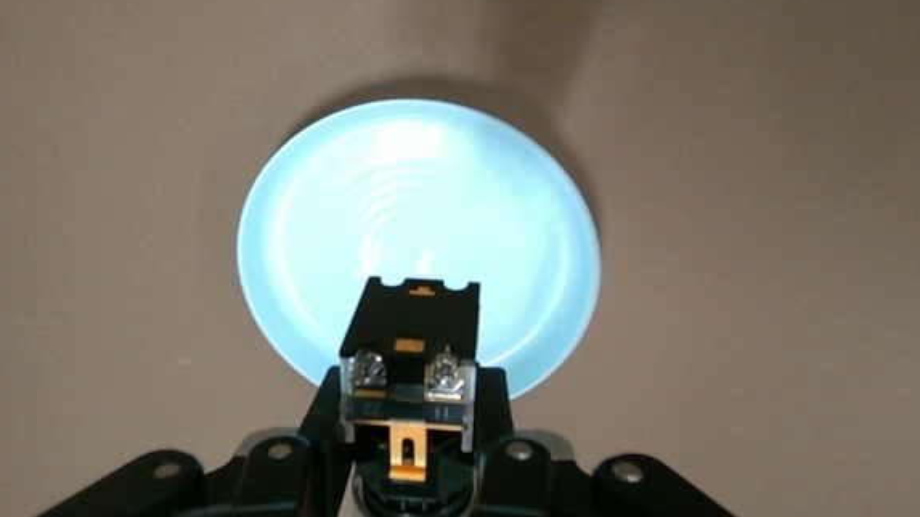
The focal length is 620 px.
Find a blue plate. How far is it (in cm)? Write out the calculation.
Pixel: (392, 190)
Edge pixels: (240, 233), (599, 256)
Apparent size = √((599 − 240)² + (256 − 233)²) = 360 px
Physical size ≈ 18.2 cm
Depth = focal length × physical size ÷ apparent size = 620 × 18.2 ÷ 360 = 31.3 cm
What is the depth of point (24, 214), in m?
0.338
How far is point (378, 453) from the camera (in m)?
0.134
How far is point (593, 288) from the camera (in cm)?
31.2
